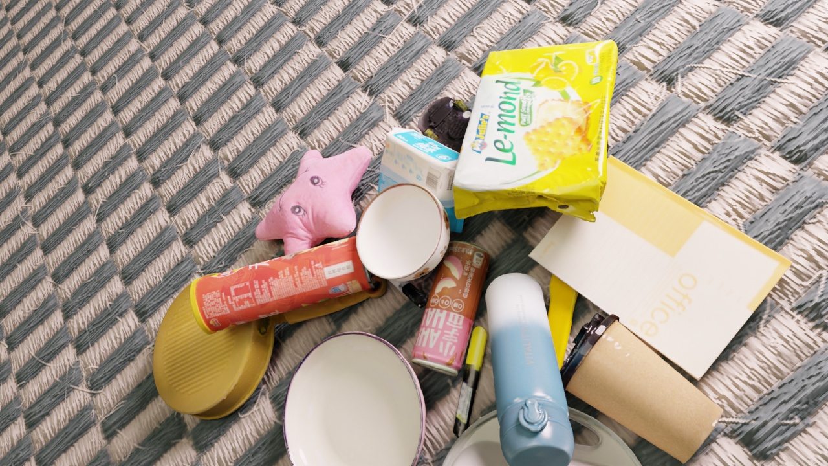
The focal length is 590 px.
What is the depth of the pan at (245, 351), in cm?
79.4
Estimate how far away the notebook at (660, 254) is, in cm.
60.9
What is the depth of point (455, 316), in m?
0.654
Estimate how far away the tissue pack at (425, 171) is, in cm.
74.8
